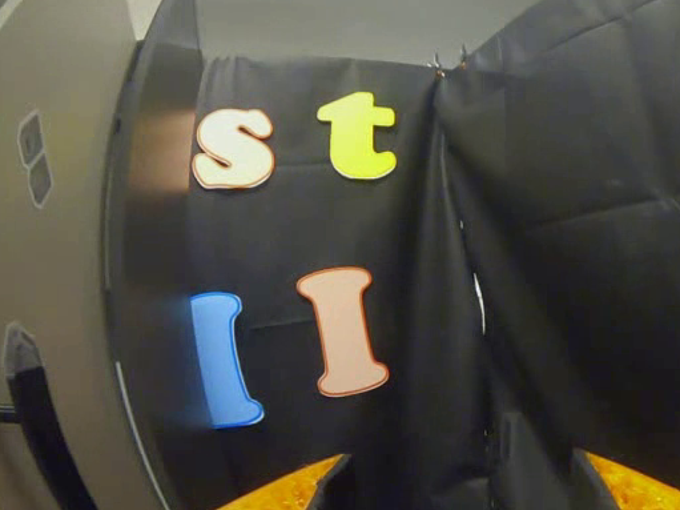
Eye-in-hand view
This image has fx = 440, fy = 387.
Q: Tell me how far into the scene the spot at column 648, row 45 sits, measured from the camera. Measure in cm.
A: About 45.7 cm from the camera.
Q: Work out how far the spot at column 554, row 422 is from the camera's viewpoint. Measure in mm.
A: The spot at column 554, row 422 sits about 693 mm away.
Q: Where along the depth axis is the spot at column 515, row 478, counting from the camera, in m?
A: I'd estimate 0.779 m.
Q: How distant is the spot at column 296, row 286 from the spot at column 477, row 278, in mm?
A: Straight line: 401 mm.
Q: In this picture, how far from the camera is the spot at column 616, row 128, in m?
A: Roughly 0.529 m.
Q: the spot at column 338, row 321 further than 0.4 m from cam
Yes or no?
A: yes
